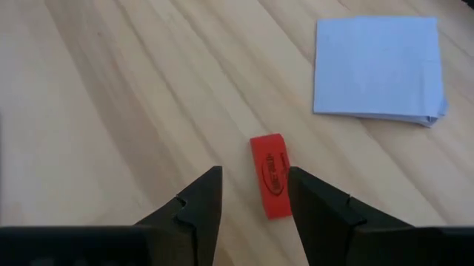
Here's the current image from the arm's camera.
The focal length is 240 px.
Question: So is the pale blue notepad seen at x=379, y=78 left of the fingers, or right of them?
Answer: Right.

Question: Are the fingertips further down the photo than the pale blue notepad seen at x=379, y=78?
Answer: Yep.

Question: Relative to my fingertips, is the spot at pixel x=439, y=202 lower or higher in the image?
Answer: Lower.

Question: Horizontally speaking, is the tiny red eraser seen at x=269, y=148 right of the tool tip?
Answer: Yep.

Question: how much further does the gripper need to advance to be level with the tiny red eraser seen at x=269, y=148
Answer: 4.3 cm.

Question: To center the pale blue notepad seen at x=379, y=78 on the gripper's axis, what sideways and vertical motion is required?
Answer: Right: 9.2 cm, up: 3.4 cm.

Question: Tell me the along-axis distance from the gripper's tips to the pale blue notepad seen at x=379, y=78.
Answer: 7.8 cm.

